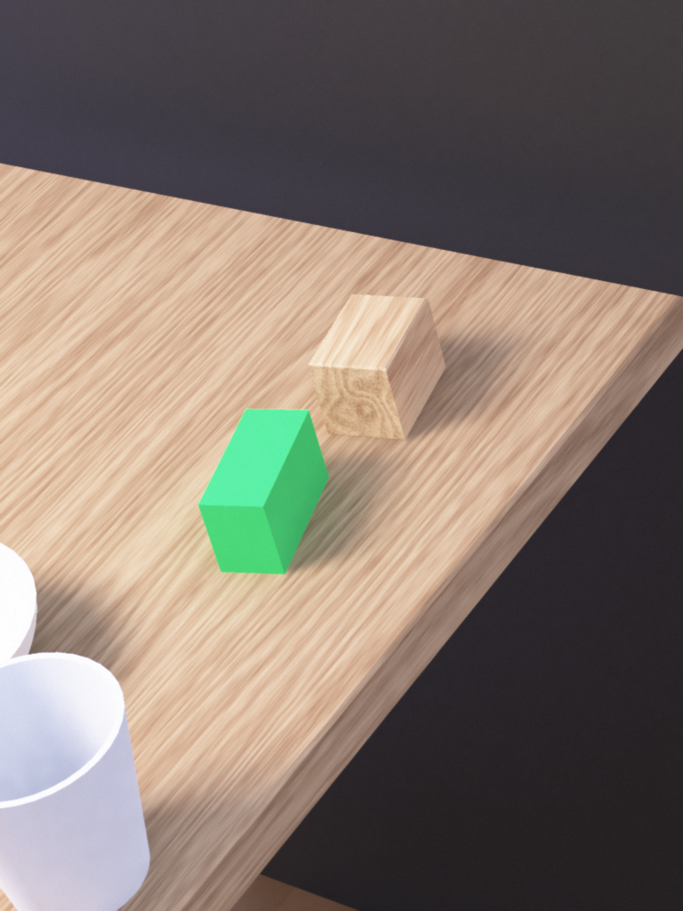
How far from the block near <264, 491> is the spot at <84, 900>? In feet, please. 0.7 ft
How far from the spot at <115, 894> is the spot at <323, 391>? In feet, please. 1.0 ft
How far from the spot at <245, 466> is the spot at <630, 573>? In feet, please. 1.4 ft
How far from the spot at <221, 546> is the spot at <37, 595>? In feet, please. 0.3 ft
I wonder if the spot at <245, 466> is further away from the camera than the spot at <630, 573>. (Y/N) N
